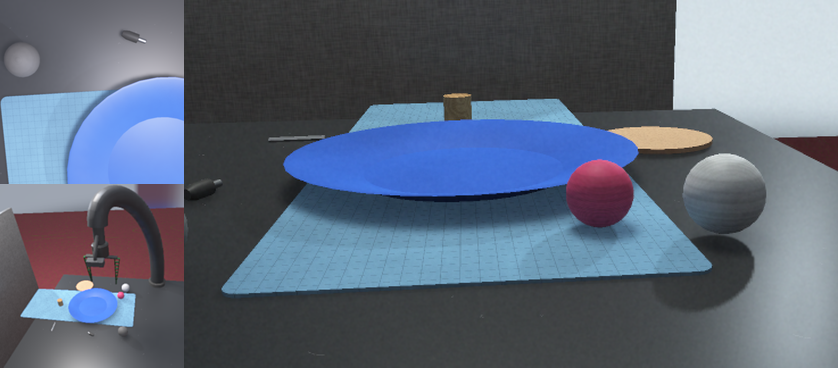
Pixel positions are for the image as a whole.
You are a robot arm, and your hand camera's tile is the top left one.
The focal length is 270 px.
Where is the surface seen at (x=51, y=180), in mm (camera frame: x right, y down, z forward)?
(-55, 122, 365)

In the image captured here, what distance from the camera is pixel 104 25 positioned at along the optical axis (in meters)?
0.34

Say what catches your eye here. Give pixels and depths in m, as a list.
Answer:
- plug (132, 37): 0.334 m
- ball (21, 59): 0.306 m
- plate (163, 137): 0.354 m

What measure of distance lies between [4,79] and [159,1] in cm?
22.4

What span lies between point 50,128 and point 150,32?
0.600ft

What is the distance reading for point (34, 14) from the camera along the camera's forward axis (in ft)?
1.12

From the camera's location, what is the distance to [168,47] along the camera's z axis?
347 mm

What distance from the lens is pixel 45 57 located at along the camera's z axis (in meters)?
0.35

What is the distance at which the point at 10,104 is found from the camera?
0.35 m

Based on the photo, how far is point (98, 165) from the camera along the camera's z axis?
0.35m

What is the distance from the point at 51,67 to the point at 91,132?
0.10 metres

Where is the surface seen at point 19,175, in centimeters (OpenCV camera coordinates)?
(-9.9, 11.4, 36.4)

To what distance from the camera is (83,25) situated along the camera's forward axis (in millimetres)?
343

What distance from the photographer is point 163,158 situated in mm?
358

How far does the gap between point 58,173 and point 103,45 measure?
0.18 metres
